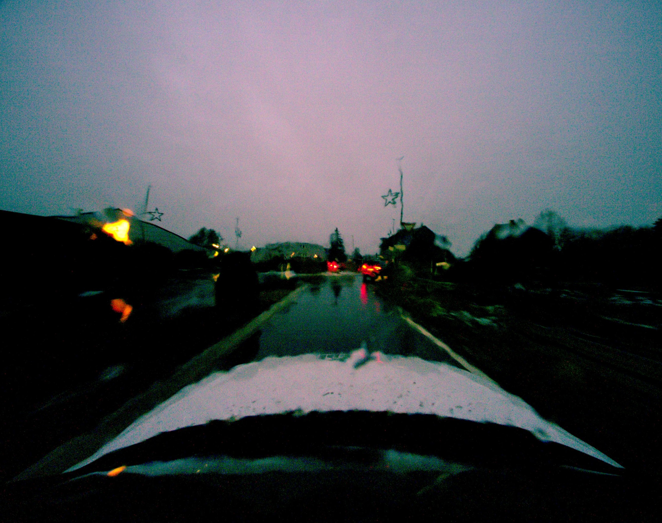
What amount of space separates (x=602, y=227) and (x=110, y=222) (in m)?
70.0

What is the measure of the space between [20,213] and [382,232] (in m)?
15.5

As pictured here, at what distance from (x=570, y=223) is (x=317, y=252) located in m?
61.9

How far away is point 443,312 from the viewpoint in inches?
296

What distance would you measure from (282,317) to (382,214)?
10.1m

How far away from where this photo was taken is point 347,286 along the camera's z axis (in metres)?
30.5

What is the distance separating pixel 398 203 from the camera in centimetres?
1467

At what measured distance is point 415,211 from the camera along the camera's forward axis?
1455 cm

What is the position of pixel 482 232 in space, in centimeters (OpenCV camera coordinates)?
(2227, -412, 3758)

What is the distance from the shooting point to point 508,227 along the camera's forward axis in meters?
52.3

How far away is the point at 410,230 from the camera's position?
1472cm

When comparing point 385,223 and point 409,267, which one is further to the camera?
point 409,267

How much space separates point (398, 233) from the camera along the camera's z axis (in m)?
14.9

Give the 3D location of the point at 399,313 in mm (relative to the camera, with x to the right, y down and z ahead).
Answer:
(1889, 1550, 7306)

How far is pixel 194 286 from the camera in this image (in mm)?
36715

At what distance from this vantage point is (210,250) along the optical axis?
50353mm

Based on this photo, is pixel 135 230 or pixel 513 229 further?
pixel 513 229

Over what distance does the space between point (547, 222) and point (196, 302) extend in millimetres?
24844

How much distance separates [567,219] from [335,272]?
762 inches

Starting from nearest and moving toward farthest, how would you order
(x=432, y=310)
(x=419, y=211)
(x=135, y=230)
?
(x=432, y=310), (x=419, y=211), (x=135, y=230)

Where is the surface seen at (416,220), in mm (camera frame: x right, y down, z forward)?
(4780, -2322, 14542)

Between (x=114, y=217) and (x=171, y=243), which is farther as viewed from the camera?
(x=171, y=243)

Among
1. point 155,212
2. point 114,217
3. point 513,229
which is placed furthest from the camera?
point 513,229
